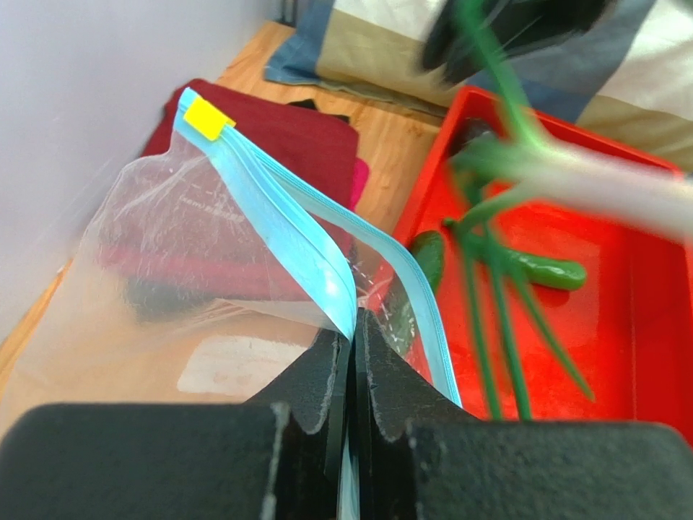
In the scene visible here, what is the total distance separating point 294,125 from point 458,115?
195mm

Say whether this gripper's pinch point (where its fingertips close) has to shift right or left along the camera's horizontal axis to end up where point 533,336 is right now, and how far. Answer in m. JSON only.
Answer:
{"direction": "right", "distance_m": 0.187}

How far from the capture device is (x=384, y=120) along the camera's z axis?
0.649 m

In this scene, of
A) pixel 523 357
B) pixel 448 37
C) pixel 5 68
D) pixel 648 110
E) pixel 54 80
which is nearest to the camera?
pixel 448 37

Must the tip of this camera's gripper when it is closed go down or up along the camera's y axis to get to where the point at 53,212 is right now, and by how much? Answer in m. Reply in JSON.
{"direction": "up", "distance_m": 0.060}

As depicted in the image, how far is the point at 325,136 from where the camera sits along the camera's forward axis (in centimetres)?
54.5

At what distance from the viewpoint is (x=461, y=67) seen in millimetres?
181

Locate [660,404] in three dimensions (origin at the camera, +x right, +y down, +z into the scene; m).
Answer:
(0.285, 0.131, 0.415)

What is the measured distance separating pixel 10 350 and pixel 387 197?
39.4cm

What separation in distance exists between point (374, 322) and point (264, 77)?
1.979ft

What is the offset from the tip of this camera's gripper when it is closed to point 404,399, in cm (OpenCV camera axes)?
(0.8, 0.4, -6.8)

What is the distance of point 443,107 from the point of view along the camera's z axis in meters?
0.662

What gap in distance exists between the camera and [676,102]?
0.578 meters

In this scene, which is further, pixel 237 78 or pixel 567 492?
pixel 237 78

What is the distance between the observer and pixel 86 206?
43.7 cm

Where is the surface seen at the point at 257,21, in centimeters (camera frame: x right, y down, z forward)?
(-13.5, -36.3, 71.5)

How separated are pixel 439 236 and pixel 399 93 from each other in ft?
0.931

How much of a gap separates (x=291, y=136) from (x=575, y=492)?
1.730ft

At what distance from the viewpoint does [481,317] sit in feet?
1.536

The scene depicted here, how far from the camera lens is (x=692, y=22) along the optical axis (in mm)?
531

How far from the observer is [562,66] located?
57.3 centimetres

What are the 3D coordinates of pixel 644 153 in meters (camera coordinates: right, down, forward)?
(0.373, -0.133, 0.575)

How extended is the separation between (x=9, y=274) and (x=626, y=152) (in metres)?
0.658

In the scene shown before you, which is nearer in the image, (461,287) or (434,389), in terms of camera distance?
(434,389)

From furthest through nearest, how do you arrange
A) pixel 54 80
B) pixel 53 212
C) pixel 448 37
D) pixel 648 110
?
pixel 648 110 → pixel 53 212 → pixel 54 80 → pixel 448 37

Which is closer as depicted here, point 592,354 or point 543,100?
point 592,354

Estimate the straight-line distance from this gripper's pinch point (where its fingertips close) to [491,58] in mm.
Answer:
118
